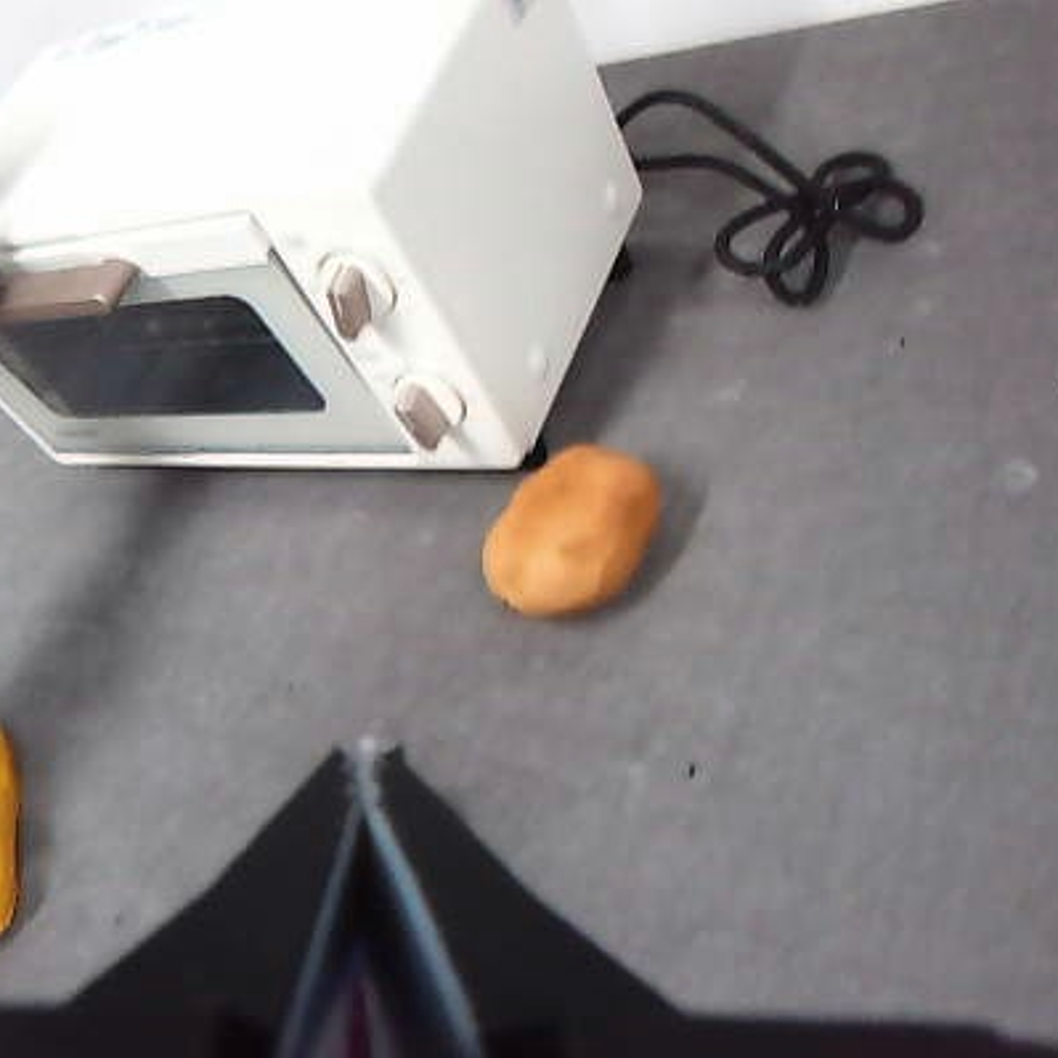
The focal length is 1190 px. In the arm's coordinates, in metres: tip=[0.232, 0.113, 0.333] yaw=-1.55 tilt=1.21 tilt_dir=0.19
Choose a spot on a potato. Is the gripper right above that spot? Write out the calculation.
Potato: pixel (560, 550)
Spot straight below the gripper: below the image
Offset right in the image ~ -0.026 m
Offset up in the image ~ 0.291 m
Image right, in the arm's axes = (cos(yaw), sin(yaw)) = (cos(-1.55), sin(-1.55)) = (0.021, -1.000)
Image up, in the arm's axes = (-sin(yaw), cos(yaw)) = (1.000, 0.021)
Move = offset right * image right + offset up * image up = -0.026 * (0.021, -1.000) + 0.291 * (1.000, 0.021) = (0.290, 0.032) m
Target = tip + move = (0.232, 0.113) + (0.290, 0.032) = (0.522, 0.145) m
Distance to move = sqrt(0.290**2 + 0.032**2) = 0.292 m
Lined up (within 0.02 m)? 0.292 >= 0.02, so no
